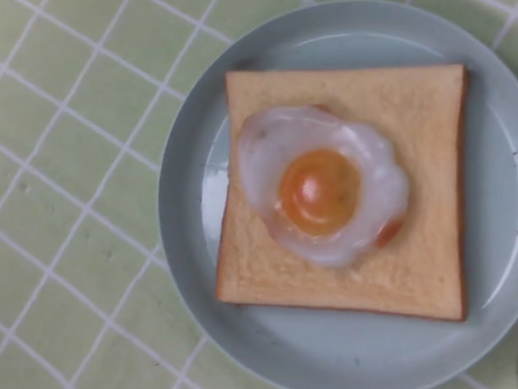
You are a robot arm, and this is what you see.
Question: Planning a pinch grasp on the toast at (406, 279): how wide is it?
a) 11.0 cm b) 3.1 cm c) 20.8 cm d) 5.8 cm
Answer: a)

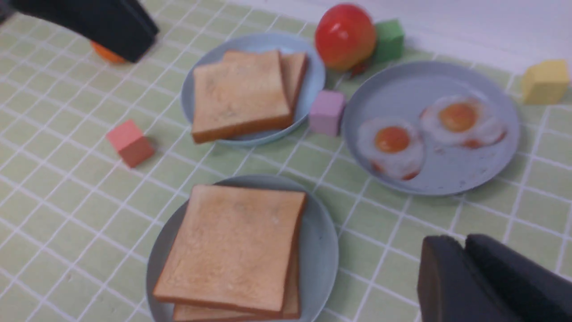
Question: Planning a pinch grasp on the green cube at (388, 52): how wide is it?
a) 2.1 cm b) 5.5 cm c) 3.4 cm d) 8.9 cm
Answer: c)

